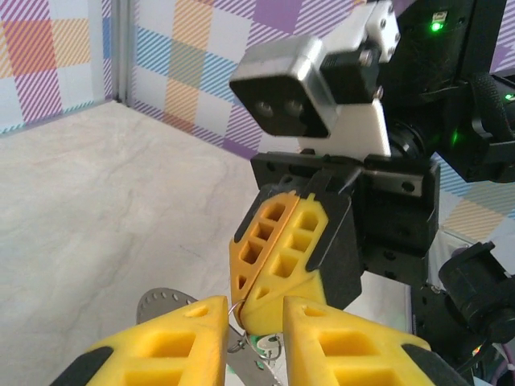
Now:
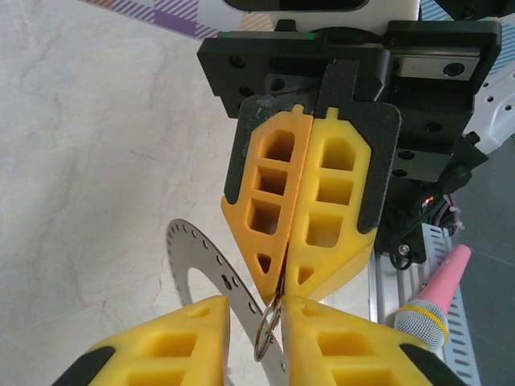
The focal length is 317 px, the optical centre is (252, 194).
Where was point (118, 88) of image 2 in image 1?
[182, 192]
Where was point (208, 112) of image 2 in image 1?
hidden
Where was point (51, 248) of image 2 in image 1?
[87, 320]
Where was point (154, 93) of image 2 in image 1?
[211, 201]
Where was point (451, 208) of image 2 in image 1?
[510, 366]
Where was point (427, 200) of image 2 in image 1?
[478, 348]
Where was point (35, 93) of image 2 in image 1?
[115, 186]
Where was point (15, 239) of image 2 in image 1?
[59, 305]
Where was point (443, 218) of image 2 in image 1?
[502, 377]
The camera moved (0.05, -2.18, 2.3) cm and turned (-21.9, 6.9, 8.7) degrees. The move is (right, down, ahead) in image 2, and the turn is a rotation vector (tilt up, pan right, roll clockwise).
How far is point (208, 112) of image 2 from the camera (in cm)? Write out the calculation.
Match in image 1: hidden, so can't triangulate
Depth by eye ≈ 48.2 cm
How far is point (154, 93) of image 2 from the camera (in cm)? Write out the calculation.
Match in image 1: (211, 201)
Lens distortion: small
With the camera's turn undone = (211, 201) rotated by (21.9, -6.9, -8.7) degrees = (159, 84)
Disparity in y = 84 − 93 = -9 px, too small to triangulate
Depth by eye ≈ 47.8 cm
